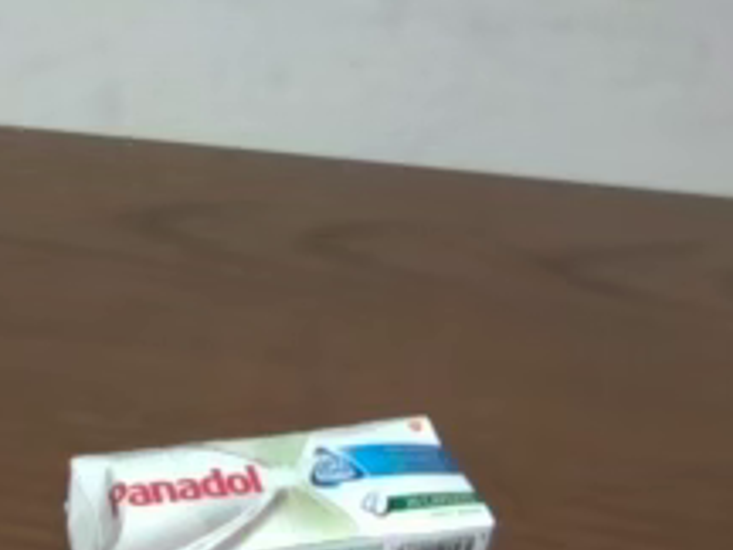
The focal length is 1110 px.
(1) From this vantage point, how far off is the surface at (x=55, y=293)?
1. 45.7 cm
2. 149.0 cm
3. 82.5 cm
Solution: 1
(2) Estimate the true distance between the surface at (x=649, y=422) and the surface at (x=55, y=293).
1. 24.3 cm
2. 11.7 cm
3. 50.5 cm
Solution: 1
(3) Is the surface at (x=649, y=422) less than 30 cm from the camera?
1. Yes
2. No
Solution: 2
